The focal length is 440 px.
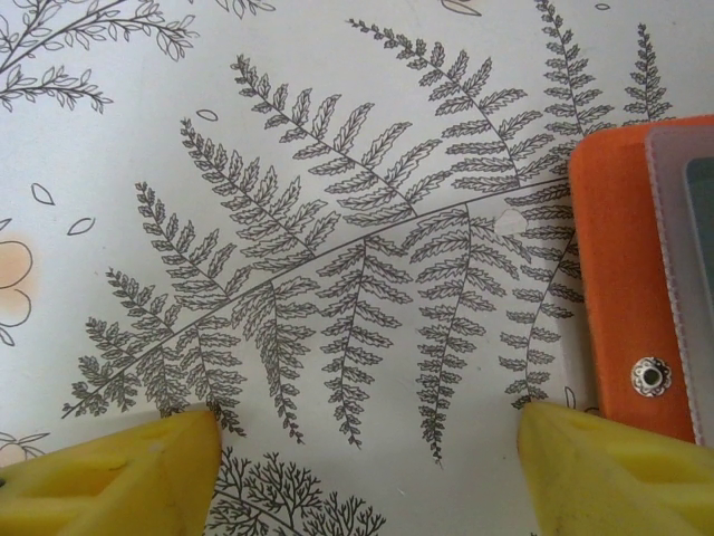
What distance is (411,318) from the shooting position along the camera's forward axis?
9.7 centimetres

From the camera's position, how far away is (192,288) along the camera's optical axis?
9.9 centimetres

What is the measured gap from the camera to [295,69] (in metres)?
0.10

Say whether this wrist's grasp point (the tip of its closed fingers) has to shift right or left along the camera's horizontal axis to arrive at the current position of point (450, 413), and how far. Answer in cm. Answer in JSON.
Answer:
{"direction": "right", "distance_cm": 1.8}

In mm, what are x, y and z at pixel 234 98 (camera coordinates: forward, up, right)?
(102, 40, -30)

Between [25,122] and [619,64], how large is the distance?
0.465ft

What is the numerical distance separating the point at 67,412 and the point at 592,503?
0.11 metres

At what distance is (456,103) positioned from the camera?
0.332 feet

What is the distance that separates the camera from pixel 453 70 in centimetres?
10.2

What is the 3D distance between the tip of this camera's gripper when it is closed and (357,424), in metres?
0.003

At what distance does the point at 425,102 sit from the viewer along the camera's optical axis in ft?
0.33

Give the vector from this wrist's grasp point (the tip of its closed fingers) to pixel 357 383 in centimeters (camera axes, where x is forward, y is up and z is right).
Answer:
(0.3, 0.9, -0.3)

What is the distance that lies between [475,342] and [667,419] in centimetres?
3.9

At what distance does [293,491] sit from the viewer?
3.72 inches

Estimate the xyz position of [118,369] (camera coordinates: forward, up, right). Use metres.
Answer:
(0.097, -0.023, -0.055)

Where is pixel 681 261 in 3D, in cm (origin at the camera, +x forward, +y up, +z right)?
(8.2, 0.1, 6.1)

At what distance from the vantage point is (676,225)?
83 millimetres

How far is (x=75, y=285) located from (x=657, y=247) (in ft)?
0.41

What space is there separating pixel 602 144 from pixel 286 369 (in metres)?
0.08

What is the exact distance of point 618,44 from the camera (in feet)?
0.33

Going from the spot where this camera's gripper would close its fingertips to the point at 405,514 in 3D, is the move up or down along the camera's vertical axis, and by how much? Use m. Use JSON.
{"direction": "down", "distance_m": 0.019}
